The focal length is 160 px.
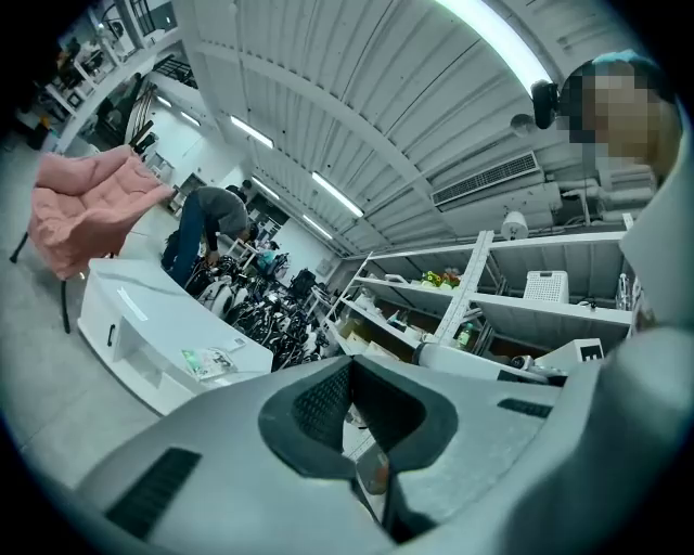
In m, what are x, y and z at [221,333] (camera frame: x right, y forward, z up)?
(-0.683, 0.733, -0.313)

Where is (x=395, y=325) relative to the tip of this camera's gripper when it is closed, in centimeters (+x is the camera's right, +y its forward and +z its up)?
(42.0, 130.4, -40.0)

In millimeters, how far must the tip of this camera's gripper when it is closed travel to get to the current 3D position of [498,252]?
1418

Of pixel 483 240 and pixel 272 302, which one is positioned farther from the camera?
pixel 272 302

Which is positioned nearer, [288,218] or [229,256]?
[229,256]

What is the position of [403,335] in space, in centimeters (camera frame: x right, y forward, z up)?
(41.2, 113.1, -44.1)

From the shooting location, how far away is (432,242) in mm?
2518

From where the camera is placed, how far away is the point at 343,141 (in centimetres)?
211.8

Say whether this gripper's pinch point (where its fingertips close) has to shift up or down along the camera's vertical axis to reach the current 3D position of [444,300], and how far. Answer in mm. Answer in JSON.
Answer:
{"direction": "down", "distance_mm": 150}

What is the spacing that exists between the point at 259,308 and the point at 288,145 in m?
3.394

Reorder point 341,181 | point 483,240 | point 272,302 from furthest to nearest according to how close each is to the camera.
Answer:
1. point 341,181
2. point 272,302
3. point 483,240

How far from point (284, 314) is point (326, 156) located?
2.808 m

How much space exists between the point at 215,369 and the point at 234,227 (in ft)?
4.227

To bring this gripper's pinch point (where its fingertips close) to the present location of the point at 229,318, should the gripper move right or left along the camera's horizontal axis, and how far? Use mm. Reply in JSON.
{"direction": "left", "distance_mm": 1143}

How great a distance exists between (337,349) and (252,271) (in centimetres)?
304.1

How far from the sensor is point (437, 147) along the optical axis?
143.1cm

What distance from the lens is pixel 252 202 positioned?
16.366 feet

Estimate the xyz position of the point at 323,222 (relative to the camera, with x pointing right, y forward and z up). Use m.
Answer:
(-0.829, 5.445, 1.822)

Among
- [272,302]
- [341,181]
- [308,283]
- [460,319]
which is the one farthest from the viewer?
[308,283]

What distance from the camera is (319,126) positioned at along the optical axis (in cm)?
203.5

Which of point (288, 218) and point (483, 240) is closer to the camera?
point (483, 240)

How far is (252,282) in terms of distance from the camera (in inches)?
103.76

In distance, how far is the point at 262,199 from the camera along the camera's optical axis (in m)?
5.125

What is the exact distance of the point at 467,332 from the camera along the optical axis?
31.86 inches

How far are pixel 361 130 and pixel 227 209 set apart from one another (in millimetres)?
1790

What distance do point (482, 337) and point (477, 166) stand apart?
69.10 inches

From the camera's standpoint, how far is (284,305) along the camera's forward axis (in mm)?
2044
